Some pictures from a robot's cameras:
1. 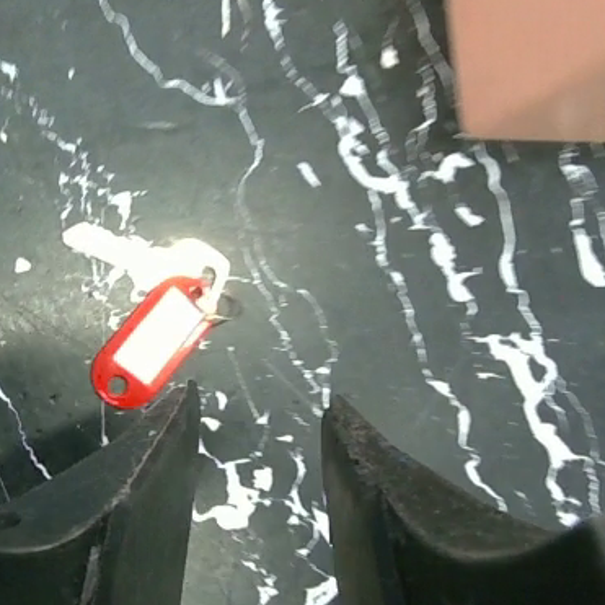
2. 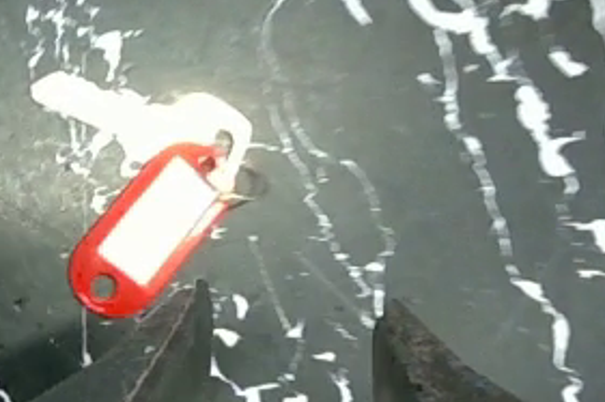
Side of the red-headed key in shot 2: left.
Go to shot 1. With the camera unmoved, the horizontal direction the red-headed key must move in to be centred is right.
